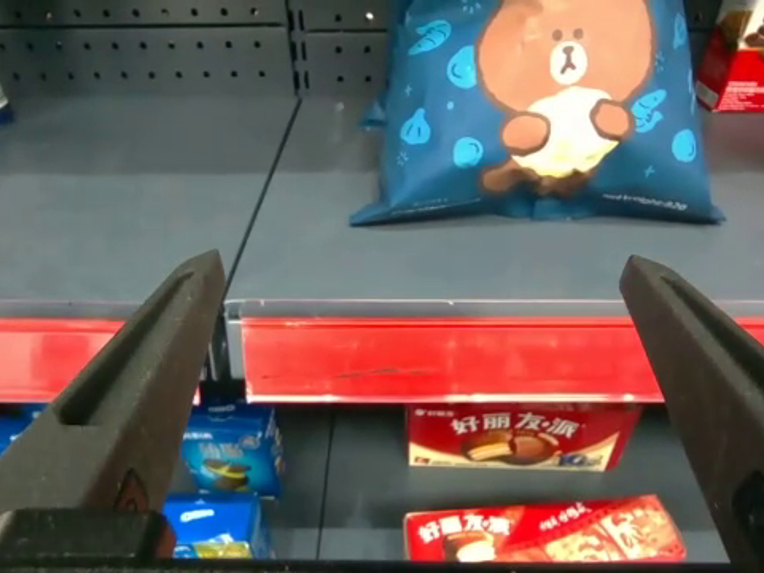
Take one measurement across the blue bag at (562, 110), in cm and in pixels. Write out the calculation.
Real size ≈ 16.2 cm
Edge pixels: (387, 112), (695, 110)
Size in pixels = √((695 − 387)² + (112 − 110)²) = 308 px
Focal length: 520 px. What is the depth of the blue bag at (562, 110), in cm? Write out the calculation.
Distance from the camera = focal length × real size ÷ size in pixels = 520 × 16.2 ÷ 308 = 27.4 cm
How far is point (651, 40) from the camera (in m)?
0.257
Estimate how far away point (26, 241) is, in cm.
28.7
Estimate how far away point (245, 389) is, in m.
0.254
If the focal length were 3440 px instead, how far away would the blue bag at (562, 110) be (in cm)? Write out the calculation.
Distance from the camera = focal length × real size ÷ size in pixels = 3440 × 16.2 ÷ 308 = 180.9 cm
